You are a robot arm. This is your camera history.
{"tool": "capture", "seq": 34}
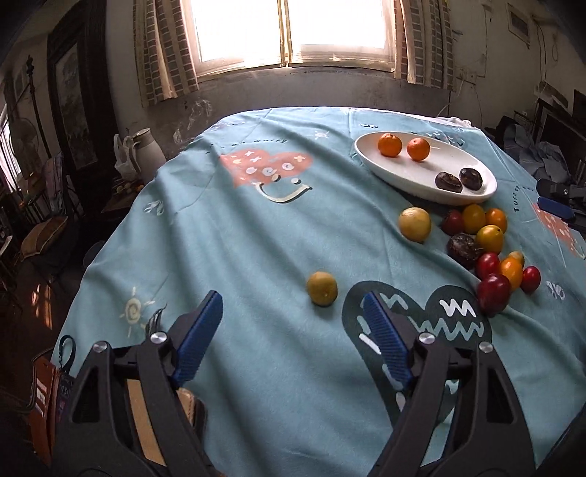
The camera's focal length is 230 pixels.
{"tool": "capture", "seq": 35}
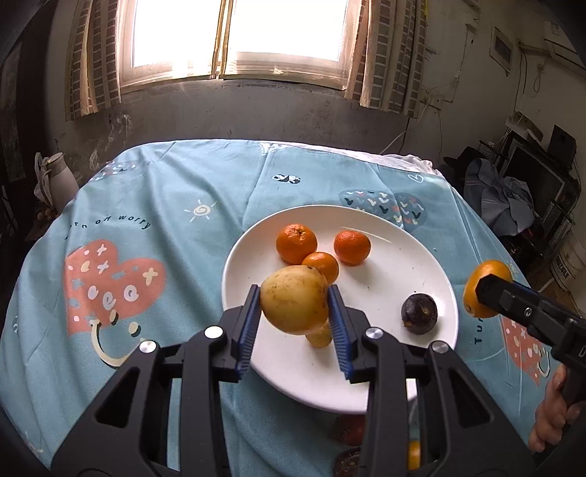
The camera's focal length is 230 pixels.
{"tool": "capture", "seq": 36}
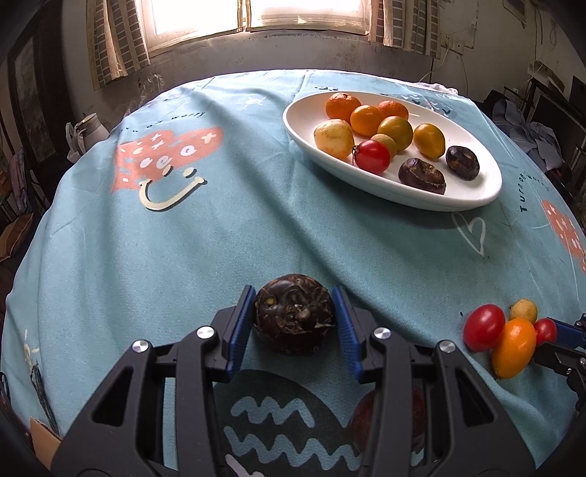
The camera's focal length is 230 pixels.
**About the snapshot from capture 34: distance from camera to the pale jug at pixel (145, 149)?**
Around 76 cm.

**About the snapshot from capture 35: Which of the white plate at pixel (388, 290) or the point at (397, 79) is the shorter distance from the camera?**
The white plate at pixel (388, 290).

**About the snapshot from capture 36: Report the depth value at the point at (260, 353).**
Around 11 cm.

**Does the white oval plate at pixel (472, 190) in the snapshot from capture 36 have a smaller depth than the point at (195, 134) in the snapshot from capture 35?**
Yes.

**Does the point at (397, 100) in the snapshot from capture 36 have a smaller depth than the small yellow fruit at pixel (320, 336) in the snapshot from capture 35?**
No.

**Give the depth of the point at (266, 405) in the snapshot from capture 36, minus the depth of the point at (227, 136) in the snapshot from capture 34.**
-40 cm.

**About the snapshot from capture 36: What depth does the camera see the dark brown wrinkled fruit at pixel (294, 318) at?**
Around 10 cm.

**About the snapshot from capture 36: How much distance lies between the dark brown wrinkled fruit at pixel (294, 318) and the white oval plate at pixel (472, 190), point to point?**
Around 22 cm.

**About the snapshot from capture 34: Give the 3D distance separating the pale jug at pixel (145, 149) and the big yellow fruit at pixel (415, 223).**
Around 99 cm.

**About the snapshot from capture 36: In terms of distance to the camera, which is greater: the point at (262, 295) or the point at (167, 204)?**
The point at (167, 204).

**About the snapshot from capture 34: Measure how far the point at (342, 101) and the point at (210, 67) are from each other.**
Around 74 cm.

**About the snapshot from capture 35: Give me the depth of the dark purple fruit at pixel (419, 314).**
Around 19 cm.

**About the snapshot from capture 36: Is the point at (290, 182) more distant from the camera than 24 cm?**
No.

